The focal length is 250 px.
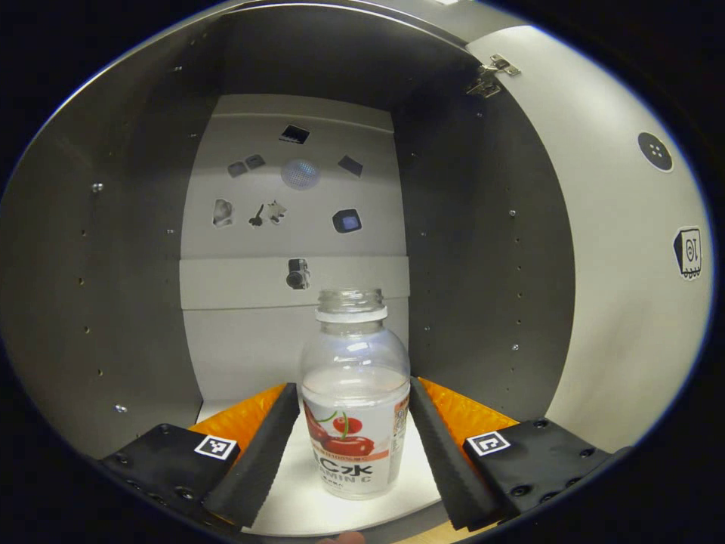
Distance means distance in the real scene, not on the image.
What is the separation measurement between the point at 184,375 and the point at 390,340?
0.286 meters

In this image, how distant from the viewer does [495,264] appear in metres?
0.245

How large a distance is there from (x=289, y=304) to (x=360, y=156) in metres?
0.322

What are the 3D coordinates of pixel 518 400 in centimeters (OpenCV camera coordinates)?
(17.5, 15.7, 18.8)

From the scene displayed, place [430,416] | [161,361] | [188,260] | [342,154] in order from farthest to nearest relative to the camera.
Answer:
[342,154] > [188,260] > [161,361] > [430,416]

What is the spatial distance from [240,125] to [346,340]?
0.443 metres

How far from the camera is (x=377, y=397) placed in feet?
0.352

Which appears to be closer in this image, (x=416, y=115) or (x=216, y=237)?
(x=216, y=237)

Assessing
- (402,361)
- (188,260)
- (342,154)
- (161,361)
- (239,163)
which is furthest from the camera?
(342,154)

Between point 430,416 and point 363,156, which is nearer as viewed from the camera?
point 430,416

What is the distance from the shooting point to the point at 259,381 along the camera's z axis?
28.8 centimetres

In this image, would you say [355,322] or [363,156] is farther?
[363,156]

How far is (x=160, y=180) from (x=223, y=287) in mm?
182

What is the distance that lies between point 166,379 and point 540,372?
1.283 ft

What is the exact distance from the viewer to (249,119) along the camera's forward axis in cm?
32.1

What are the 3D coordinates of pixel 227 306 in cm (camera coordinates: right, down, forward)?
(-17.9, 5.2, 28.4)

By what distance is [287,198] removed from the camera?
0.344 metres

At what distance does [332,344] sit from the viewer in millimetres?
120

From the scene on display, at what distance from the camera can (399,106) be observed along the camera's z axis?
395 millimetres

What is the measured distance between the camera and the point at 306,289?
331 millimetres

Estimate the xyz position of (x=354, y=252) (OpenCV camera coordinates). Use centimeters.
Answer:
(-1.2, -3.4, 37.2)

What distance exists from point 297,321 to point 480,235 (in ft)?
0.894

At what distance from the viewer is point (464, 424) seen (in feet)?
0.282
